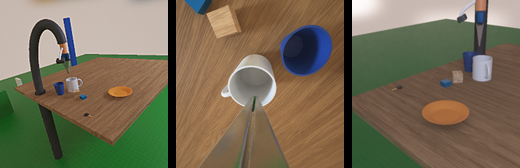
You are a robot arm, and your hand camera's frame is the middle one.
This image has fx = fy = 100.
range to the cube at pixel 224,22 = 181 mm
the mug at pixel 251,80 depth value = 275 mm
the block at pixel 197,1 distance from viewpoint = 186 mm
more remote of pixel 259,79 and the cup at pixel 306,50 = Pixel 259,79
